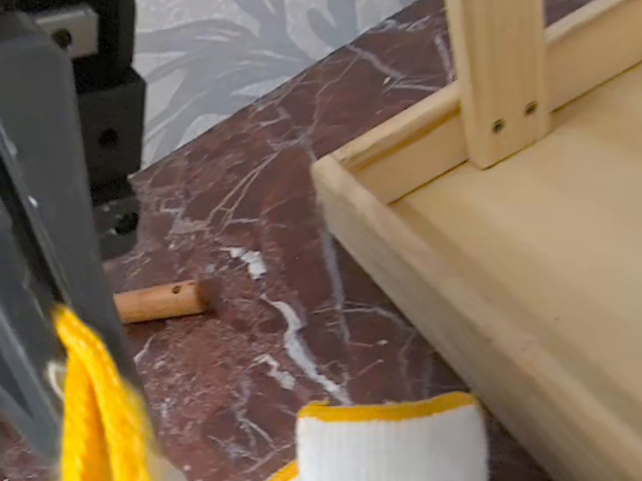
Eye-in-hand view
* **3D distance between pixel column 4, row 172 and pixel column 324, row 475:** 20.5 cm.
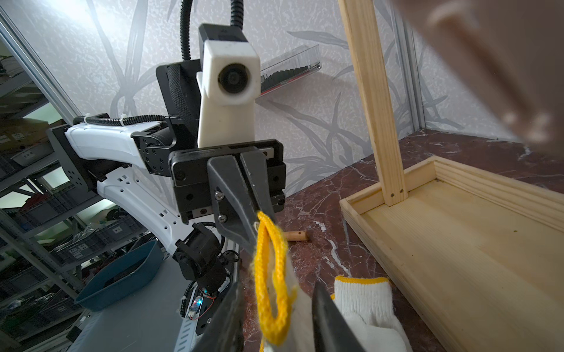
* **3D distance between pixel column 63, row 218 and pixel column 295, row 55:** 246.7 cm.
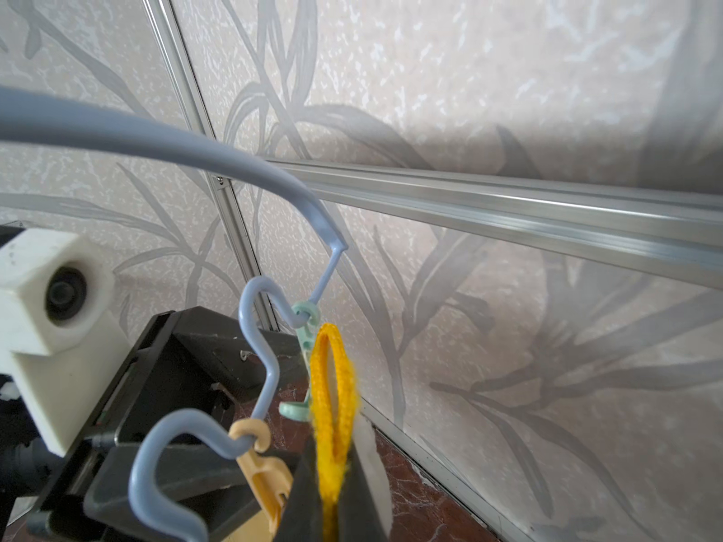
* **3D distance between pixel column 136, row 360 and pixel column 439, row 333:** 29.9 cm.
